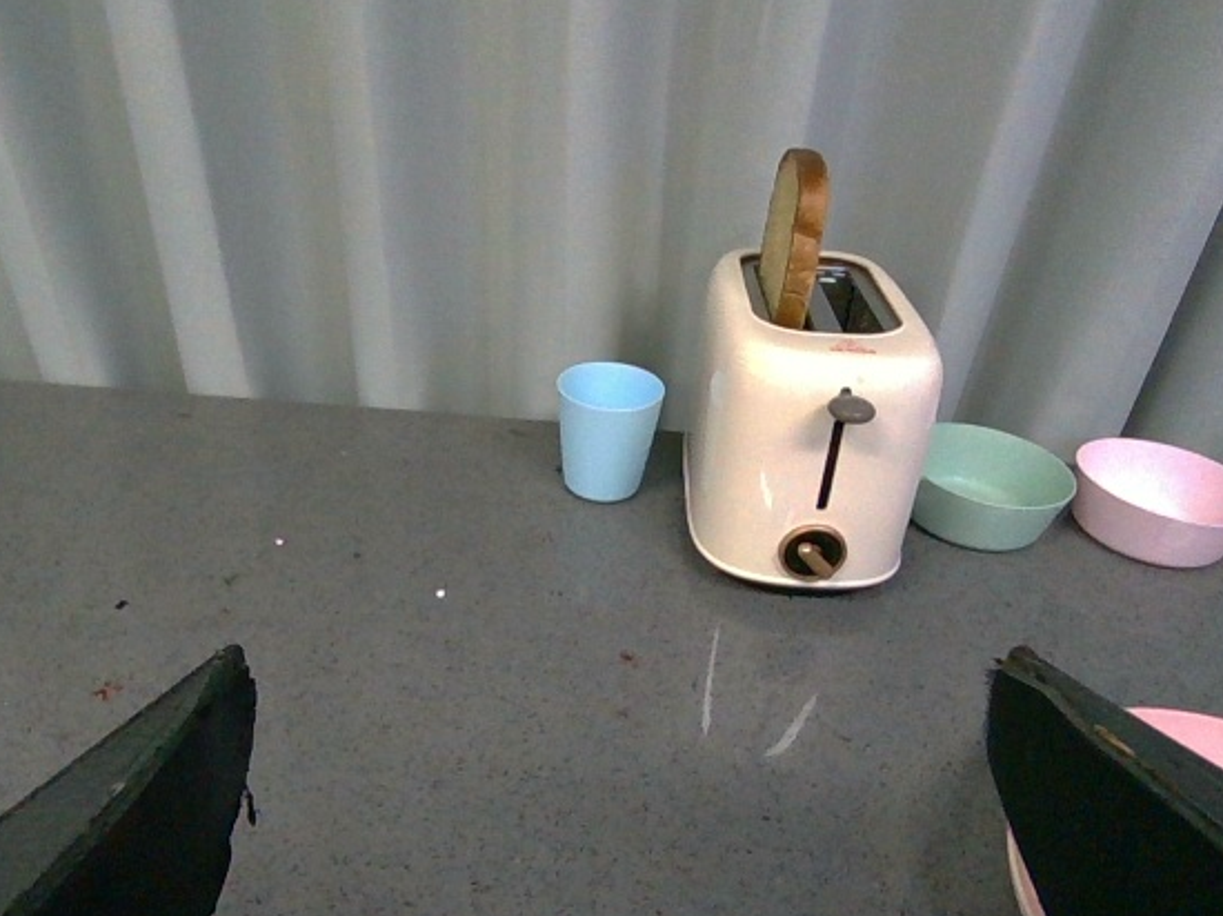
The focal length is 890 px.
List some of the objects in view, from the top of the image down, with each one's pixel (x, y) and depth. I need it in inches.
bread slice: [792, 239]; 20.5 in
light blue cup: [608, 412]; 23.6 in
cream toaster: [806, 445]; 19.6 in
green bowl: [981, 488]; 26.2 in

